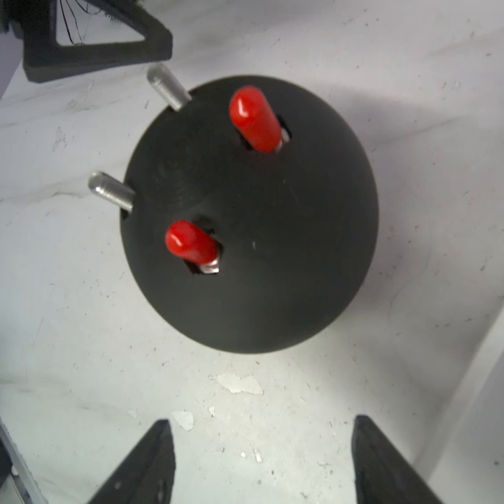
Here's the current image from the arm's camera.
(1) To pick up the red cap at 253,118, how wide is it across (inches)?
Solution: That'd be about 0.4 inches.
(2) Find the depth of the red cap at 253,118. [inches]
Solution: The camera is 3.3 inches from the red cap at 253,118.
